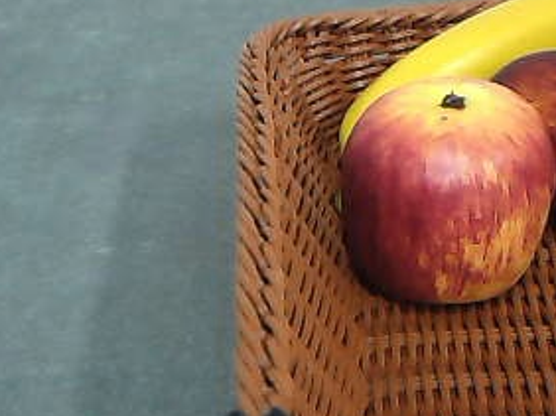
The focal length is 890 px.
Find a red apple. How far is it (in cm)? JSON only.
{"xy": [446, 162], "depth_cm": 27.3}
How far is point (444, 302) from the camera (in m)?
0.30
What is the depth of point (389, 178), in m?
0.28
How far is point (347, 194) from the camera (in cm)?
30.2
